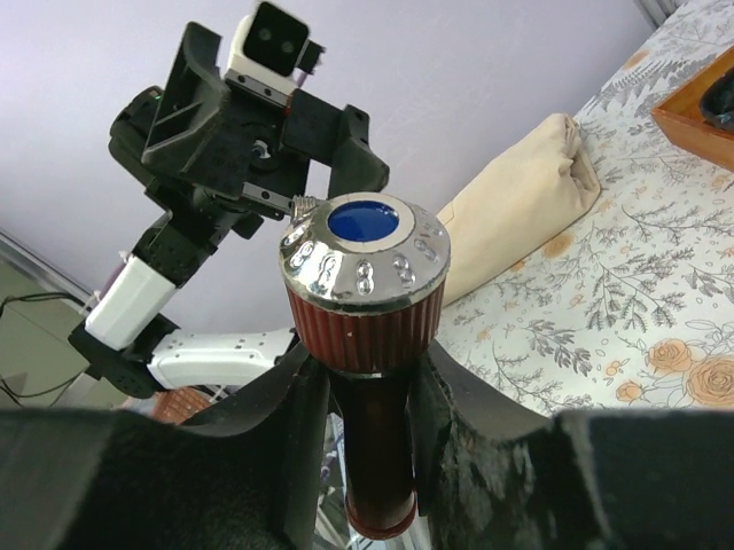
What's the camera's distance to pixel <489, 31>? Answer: Approximately 73.1 cm.
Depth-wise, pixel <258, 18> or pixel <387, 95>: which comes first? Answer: Pixel <258, 18>.
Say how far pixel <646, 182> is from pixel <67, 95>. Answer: Approximately 78.9 cm.
